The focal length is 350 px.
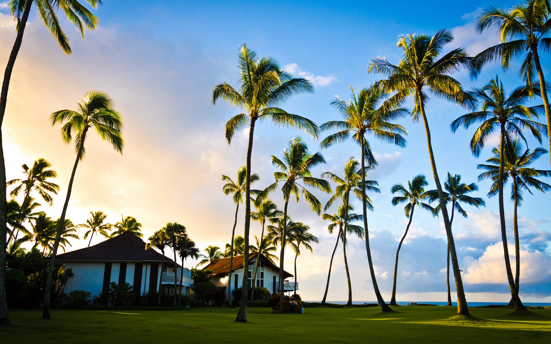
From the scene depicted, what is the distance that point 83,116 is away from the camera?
750 inches

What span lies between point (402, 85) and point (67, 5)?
17415mm

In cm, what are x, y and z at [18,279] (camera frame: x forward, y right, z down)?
(2417, -1777, 748)

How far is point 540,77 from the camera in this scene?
51.9 ft

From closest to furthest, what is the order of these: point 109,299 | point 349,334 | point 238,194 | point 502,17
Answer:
point 349,334 → point 502,17 → point 109,299 → point 238,194

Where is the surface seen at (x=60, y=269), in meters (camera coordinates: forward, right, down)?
(29.06, -17.85, 8.11)

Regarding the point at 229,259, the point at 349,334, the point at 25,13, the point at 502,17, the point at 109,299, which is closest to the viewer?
the point at 349,334

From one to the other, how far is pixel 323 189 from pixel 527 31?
54.9 feet

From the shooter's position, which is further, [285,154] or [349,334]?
[285,154]

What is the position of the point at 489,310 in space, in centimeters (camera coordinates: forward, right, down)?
(2411, 1477, 954)

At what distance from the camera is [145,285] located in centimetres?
3088

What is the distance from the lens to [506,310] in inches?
944

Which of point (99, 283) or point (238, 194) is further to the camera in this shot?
point (238, 194)

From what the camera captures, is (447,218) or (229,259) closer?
(447,218)

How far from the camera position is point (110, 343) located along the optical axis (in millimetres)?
7848

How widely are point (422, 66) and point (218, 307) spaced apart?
1228 inches

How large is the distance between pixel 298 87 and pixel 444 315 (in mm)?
14718

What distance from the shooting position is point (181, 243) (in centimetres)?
3219

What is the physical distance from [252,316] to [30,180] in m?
28.5

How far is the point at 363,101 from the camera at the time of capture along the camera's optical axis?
25.2 m

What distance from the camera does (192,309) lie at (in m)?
32.1

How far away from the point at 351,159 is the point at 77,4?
96.0ft

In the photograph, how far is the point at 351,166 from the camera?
37.7 meters
